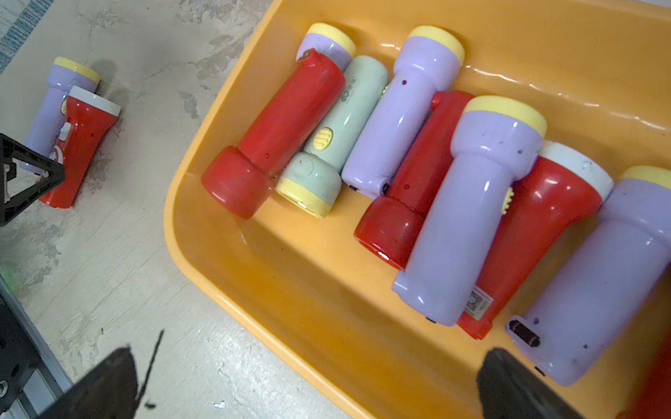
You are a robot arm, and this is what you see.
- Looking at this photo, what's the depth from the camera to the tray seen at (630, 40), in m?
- Approximately 0.211 m.
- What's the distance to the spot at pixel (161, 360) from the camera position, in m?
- Roughly 0.304 m.
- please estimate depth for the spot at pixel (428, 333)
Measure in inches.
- About 10.1 in from the camera.
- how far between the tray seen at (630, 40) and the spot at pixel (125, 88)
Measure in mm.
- Straight line: 451 mm.
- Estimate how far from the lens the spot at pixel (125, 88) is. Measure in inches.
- Roughly 15.1 in from the viewpoint.
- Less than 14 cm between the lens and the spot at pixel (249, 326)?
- no
